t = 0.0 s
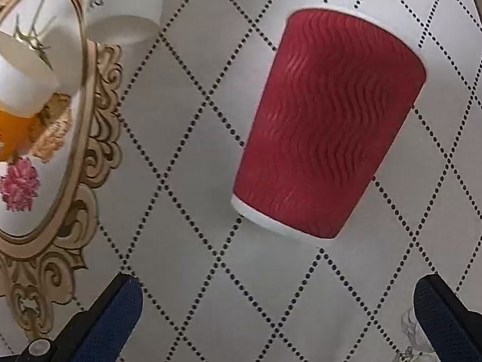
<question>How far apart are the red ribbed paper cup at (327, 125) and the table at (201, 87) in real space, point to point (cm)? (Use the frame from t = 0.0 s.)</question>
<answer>~10.7 centimeters</answer>
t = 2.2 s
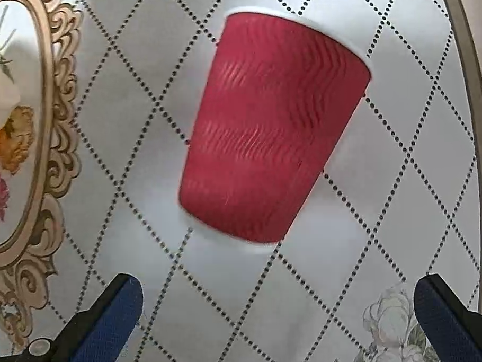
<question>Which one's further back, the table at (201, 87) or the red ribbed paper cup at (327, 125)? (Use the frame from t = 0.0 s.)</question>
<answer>the table</answer>
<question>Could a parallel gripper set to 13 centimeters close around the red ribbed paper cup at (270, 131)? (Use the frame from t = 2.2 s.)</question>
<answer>yes</answer>
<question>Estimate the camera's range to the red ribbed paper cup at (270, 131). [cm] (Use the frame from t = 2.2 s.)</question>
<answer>~14.0 centimeters</answer>
